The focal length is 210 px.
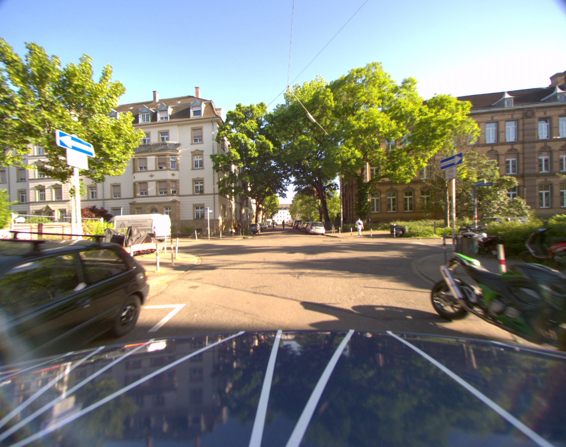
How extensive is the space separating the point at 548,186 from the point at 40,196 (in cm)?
6746

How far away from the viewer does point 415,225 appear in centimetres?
1778

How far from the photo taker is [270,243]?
49.9 ft

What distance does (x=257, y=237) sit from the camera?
23597 millimetres

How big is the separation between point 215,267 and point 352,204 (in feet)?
95.3

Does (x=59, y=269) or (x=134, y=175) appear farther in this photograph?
(x=134, y=175)

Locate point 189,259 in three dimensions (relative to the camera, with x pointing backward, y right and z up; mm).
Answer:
(-10104, -4480, -1723)

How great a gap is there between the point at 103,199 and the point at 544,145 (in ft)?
189

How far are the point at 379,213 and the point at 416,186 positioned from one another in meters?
6.00

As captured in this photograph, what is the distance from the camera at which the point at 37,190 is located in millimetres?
28832

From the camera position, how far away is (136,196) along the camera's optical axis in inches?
1042

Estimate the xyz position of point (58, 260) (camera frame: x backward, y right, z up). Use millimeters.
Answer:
(-2411, -2591, -423)

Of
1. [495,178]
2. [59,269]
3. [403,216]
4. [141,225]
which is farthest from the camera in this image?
[403,216]

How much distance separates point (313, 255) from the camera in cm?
990

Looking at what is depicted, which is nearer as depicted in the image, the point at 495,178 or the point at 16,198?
the point at 495,178

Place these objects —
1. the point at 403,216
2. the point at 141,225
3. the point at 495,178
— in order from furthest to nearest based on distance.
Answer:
the point at 403,216
the point at 495,178
the point at 141,225

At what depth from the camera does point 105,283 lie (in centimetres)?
297

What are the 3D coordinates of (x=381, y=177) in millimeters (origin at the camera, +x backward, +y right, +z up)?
(-25940, 11945, 5584)

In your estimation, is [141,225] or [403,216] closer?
[141,225]

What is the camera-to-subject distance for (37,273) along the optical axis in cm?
203

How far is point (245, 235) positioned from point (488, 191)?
2729 centimetres

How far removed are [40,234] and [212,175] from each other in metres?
16.9

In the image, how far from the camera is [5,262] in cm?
217
